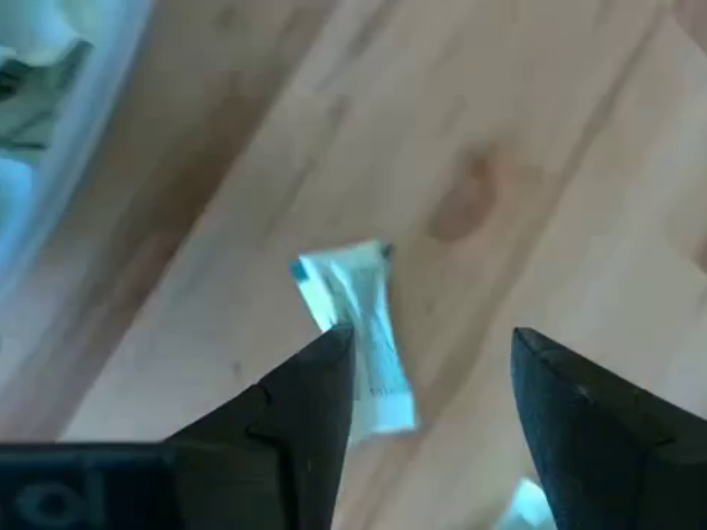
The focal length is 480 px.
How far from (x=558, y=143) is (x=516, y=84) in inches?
1.00

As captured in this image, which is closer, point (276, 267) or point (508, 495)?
point (276, 267)

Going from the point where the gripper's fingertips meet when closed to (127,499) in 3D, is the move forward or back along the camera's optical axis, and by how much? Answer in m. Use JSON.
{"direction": "back", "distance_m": 0.071}

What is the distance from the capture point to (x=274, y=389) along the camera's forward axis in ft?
0.24

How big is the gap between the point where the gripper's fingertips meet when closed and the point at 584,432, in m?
0.04

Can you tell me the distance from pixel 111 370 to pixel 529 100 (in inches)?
5.89

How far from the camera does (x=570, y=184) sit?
0.531 ft

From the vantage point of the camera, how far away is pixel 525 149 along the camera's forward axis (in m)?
0.16

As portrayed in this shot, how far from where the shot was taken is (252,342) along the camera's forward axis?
0.465 ft

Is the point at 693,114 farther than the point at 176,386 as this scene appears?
Yes

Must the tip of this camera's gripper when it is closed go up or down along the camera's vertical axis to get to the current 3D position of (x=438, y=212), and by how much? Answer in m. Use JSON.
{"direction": "up", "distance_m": 0.037}

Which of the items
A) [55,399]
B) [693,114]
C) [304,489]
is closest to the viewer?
[304,489]

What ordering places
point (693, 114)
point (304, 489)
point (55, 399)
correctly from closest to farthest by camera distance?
point (304, 489), point (55, 399), point (693, 114)

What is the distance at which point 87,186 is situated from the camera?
4.96 inches

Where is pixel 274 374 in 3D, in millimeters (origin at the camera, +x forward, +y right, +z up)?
(81, -13, -18)

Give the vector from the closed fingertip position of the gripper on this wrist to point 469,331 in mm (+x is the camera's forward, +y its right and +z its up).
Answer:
(52, 19, -3)

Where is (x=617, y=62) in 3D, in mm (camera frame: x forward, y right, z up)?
(160, 93, 72)

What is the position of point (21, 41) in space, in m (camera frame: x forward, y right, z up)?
(0.111, -0.072, 0.049)

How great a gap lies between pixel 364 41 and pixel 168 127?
5.9 cm

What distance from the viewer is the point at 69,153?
122 mm

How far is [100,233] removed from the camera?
128 millimetres

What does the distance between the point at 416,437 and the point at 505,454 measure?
3.8 cm

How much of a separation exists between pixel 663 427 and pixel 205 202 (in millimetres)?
116

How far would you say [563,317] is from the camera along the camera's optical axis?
16.9cm

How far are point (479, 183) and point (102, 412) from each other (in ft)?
0.42

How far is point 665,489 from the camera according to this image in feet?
0.17

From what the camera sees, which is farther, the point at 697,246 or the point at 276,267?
the point at 697,246
